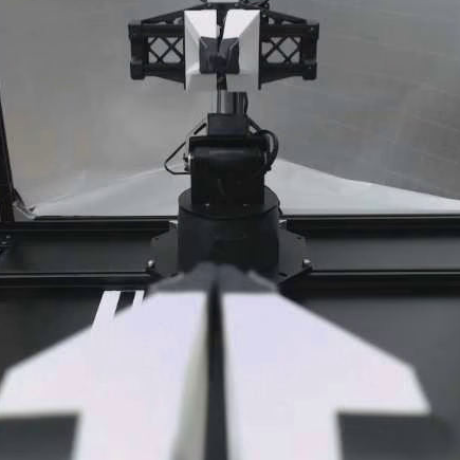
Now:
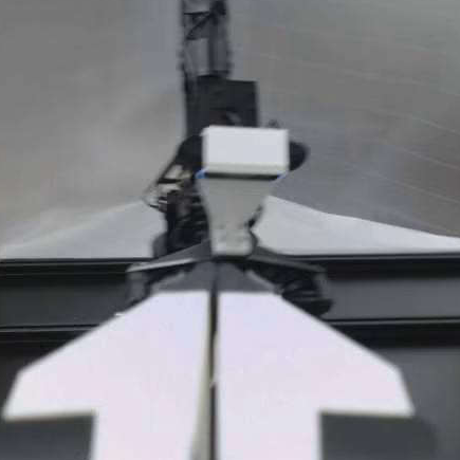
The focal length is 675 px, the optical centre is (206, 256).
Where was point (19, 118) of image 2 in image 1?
[55, 85]
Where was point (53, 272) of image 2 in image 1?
[86, 228]
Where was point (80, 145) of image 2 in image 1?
[111, 111]
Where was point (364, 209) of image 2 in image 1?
[379, 174]
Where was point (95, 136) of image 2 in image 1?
[125, 103]
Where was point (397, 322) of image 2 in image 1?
[406, 271]
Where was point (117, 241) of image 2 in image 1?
[145, 202]
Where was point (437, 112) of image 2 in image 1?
[449, 80]
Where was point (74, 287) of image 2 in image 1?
[106, 241]
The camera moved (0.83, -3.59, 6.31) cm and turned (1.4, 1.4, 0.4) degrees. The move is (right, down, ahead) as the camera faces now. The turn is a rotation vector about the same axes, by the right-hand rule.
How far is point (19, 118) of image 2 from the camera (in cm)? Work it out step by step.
Match in image 1: (55, 85)
Lens distortion: small
Without the rotation = (55, 85) rotated by (-1.4, -1.4, -0.4) degrees = (37, 103)
Disparity in x = 37 - 19 = 18 px
Pixels from centre = 37 - 206 = -169 px
Depth = (focal length * move right - pixels from centre * move ahead) / disparity = (675 * 0.83 - (-169) * 6.31) / 18 = (560.25 - (-1066.39)) / 18 = 1626.64 / 18 = 90.4 cm
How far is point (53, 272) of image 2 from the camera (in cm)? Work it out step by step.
Match in image 1: (86, 228)
Lens distortion: small
Without the rotation = (86, 228) rotated by (-1.4, -1.4, -0.4) degrees = (69, 245)
Disparity in y = 245 - 272 = -27 px
Pixels from centre = 245 - 256 = -11 px
Depth = (focal length * move down - pixels from centre * move ahead) / disparity = (675 * (-3.59) - (-11) * 6.31) / (-27) = (-2423.25 - (-69.41)) / (-27) = -2353.84 / (-27) = 87.2 cm
